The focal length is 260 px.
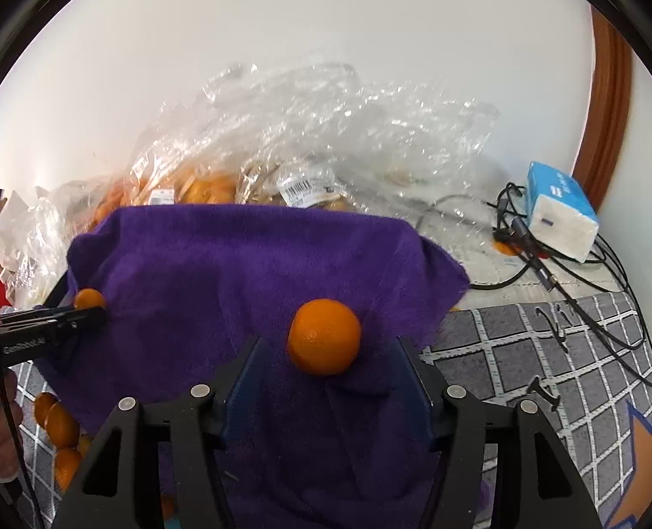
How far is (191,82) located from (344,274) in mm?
332

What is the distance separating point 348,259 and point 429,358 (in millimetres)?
93

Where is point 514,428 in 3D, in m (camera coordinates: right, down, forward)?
(0.057, 0.049, 0.052)

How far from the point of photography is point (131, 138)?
303 mm

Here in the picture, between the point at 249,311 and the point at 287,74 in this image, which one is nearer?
the point at 249,311

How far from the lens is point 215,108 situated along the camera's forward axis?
25.7 cm

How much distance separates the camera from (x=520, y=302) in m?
0.17

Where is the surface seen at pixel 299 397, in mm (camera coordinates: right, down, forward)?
(-15, 74, 133)

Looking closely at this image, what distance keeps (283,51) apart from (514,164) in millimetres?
367

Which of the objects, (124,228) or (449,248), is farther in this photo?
(124,228)

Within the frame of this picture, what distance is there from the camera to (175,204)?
0.23m

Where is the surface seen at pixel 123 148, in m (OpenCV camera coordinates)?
(-0.343, -0.200, 0.312)

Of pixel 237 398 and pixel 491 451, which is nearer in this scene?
pixel 237 398

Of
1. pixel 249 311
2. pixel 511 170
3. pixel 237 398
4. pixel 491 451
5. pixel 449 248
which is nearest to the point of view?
pixel 237 398

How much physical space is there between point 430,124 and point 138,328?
0.32 metres

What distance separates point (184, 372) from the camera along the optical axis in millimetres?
143

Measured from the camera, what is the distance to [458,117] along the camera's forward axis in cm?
19.4

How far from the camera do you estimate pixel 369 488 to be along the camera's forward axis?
88mm

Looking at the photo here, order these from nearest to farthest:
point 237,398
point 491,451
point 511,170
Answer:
point 237,398 → point 491,451 → point 511,170

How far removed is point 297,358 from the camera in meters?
0.13

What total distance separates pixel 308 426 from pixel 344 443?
22mm

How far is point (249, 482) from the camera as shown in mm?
95

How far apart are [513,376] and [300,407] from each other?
13.6 cm
